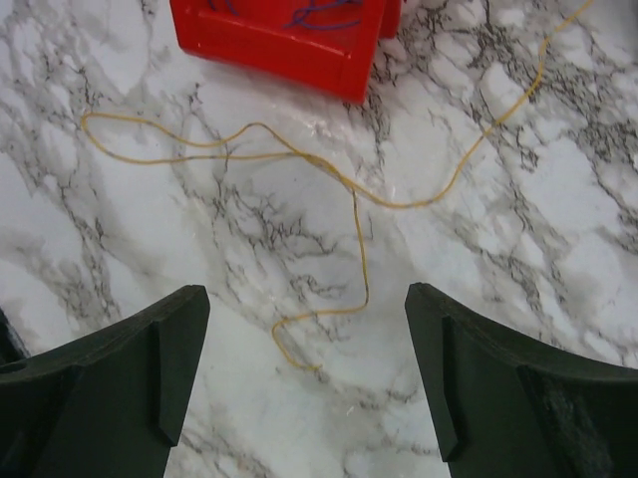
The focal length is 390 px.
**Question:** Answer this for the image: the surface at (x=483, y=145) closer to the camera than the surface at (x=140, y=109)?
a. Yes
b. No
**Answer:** a.

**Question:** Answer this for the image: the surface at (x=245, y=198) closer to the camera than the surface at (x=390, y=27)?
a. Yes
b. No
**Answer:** b.

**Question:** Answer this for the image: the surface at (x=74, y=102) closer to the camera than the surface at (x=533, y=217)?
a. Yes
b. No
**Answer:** b.

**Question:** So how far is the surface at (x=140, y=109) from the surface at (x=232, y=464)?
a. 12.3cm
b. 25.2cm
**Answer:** b.

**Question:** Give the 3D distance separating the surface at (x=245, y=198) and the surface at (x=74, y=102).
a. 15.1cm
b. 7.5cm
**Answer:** a.

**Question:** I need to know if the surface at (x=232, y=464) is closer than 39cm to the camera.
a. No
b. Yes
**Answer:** b.

